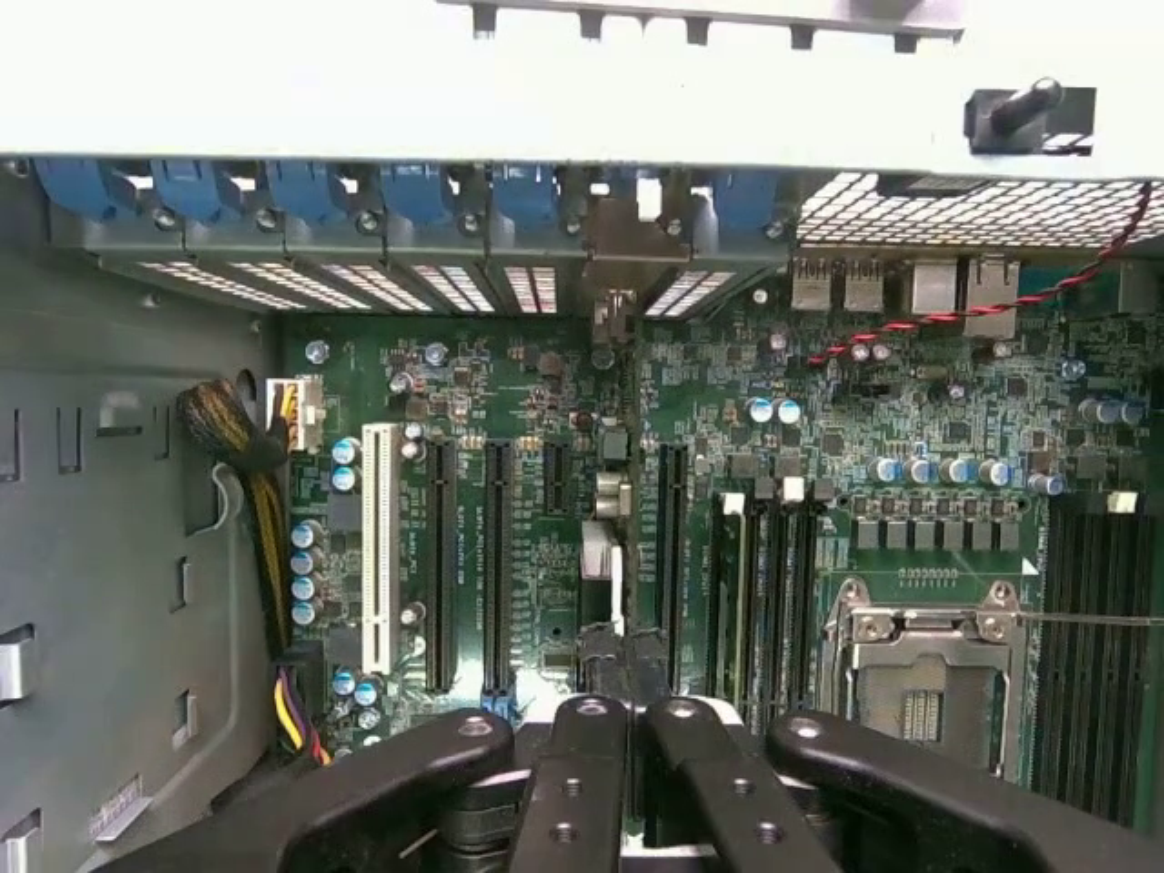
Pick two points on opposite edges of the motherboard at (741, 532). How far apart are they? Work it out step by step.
Physical span ≈ 31.1 cm
Opposite edges: (292, 493), (1147, 568)
Span in the image = sqrt((1147 - 292)^2 + (568 - 493)^2) = 858 px
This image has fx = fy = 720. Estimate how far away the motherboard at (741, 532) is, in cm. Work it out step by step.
Distance = focal length * physical span / span in the image = 720 * 31.1 / 858 = 26.1 cm
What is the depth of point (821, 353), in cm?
23.5
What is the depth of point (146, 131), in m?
0.103
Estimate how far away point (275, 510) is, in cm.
23.7
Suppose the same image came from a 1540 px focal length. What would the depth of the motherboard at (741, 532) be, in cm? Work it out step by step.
Distance = focal length * physical span / span in the image = 1540 * 31.1 / 858 = 55.8 cm
